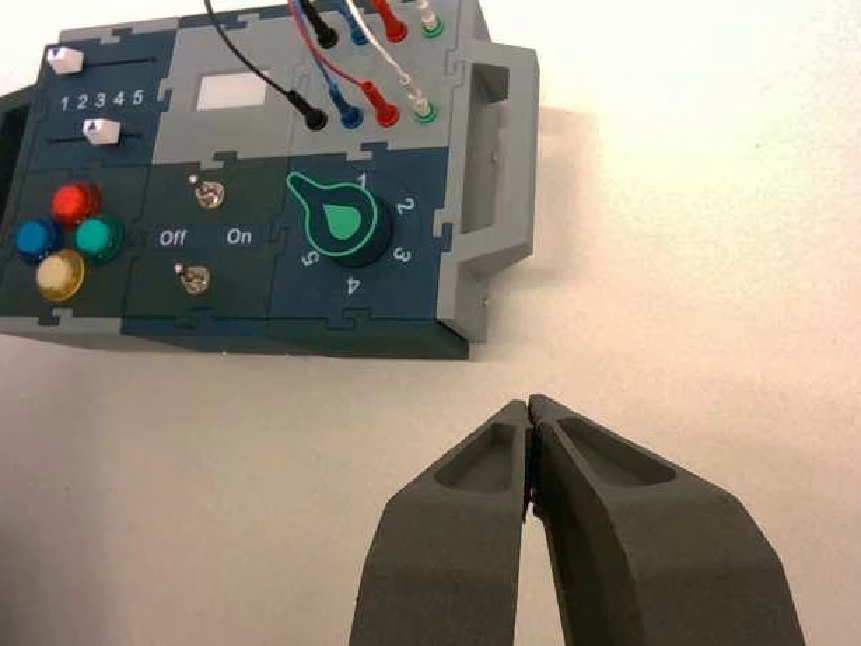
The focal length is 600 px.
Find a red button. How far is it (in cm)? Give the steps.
Position in the image: (76, 198)
Edge pixels: (52, 205), (100, 205)
Size in the image = 100 - 52 = 48 px
Physical size ≈ 2.9 cm
Distance = focal length · physical size / size in the image = 600 · 2.9 / 48 = 36.2 cm
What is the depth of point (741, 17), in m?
0.405
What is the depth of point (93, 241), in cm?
36.2
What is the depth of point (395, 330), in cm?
31.7
